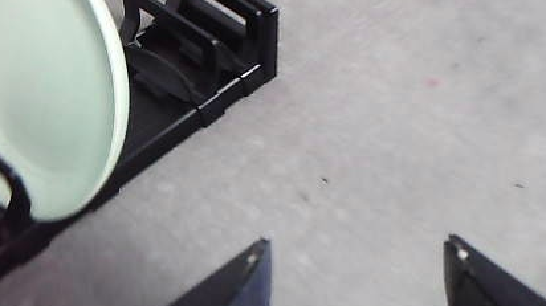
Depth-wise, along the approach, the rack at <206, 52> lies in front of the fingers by 14 inches.
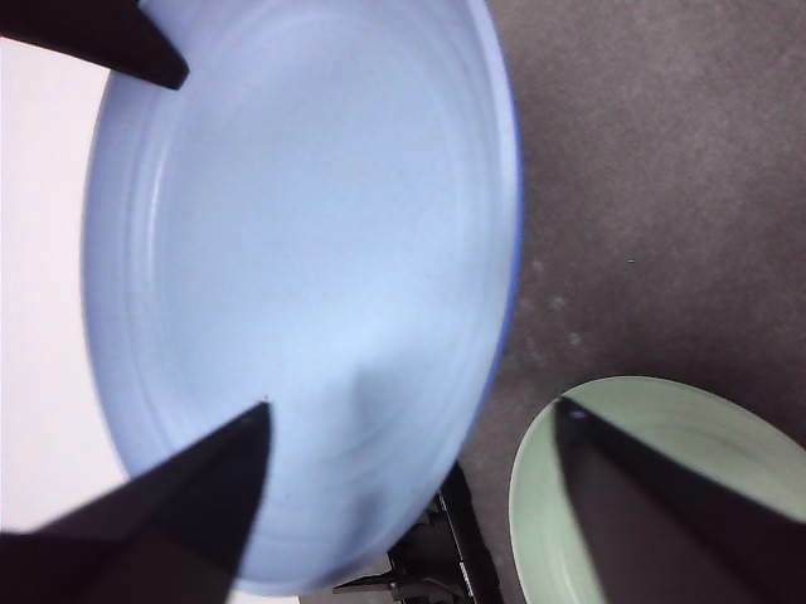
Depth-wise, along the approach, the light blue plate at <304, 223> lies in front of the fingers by 2 inches.
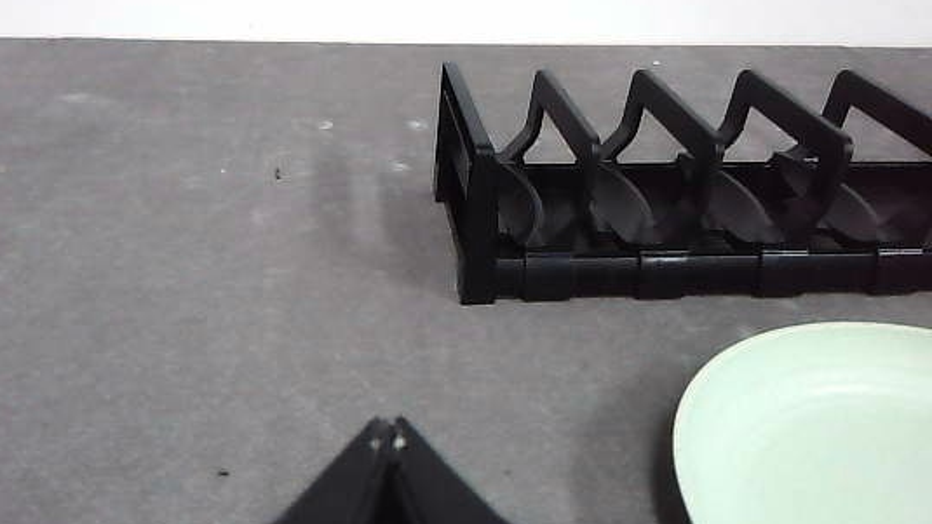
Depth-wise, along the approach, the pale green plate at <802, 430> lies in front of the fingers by 6 inches.
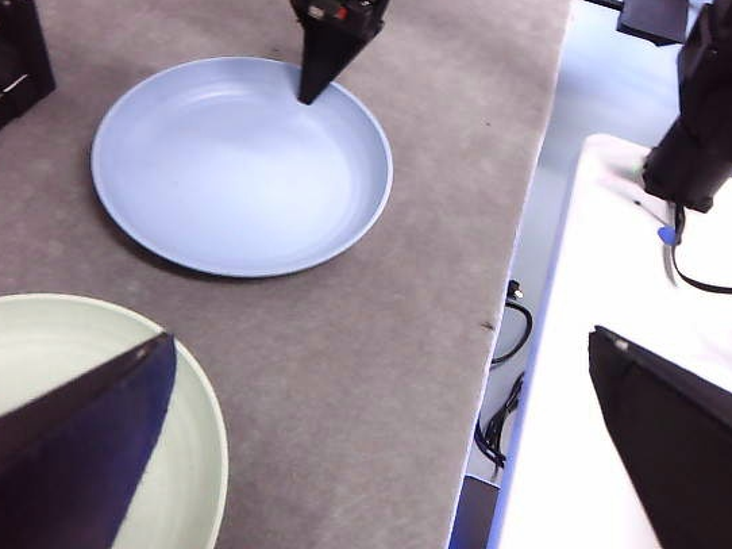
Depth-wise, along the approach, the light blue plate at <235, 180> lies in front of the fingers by 12 inches.
